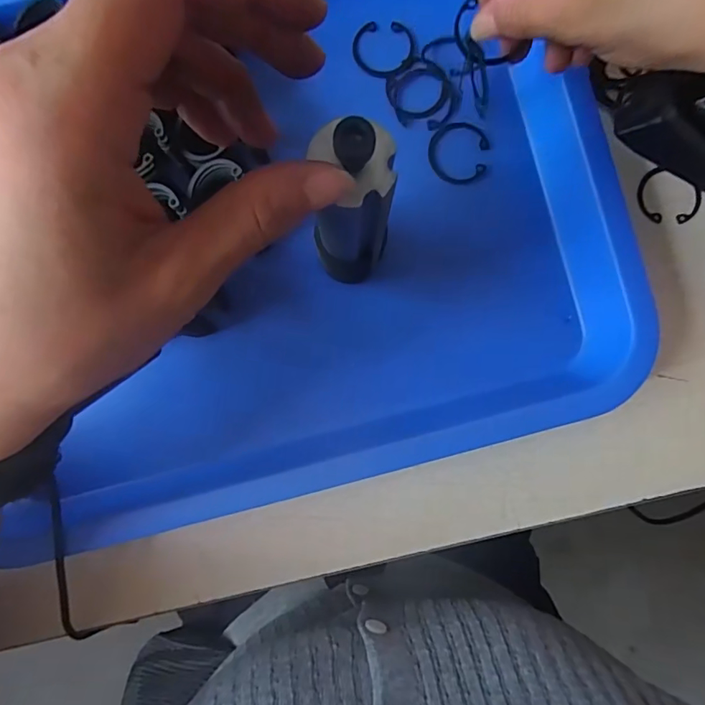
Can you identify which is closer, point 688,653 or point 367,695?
point 367,695

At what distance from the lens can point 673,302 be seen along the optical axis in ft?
0.937

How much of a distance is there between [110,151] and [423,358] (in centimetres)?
21.6

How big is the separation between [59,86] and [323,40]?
237 mm

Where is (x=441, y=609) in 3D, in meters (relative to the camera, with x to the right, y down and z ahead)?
(0.049, 0.142, 0.268)

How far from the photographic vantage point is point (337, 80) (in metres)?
0.287

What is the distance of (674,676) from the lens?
966mm

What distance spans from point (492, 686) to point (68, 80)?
26.3 cm

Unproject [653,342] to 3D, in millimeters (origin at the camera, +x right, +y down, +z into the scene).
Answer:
(155, -5, 251)

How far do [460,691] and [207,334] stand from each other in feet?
0.713

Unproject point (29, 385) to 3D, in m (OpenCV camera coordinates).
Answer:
(-0.081, 0.008, 0.122)

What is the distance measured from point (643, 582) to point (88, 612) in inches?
44.14

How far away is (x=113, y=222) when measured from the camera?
11.2cm

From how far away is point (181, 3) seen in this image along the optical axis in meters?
0.102

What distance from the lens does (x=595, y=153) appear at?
0.837ft

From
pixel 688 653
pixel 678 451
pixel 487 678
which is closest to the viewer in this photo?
pixel 487 678

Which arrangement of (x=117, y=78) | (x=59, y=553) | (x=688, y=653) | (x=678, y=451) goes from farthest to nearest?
(x=688, y=653)
(x=678, y=451)
(x=59, y=553)
(x=117, y=78)

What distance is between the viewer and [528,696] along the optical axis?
210 millimetres

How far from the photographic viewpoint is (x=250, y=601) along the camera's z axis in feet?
1.271

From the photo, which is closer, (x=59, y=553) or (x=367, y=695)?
(x=367, y=695)

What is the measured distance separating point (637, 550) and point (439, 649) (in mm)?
1014

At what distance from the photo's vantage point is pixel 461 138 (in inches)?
11.23

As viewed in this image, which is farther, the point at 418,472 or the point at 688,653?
the point at 688,653
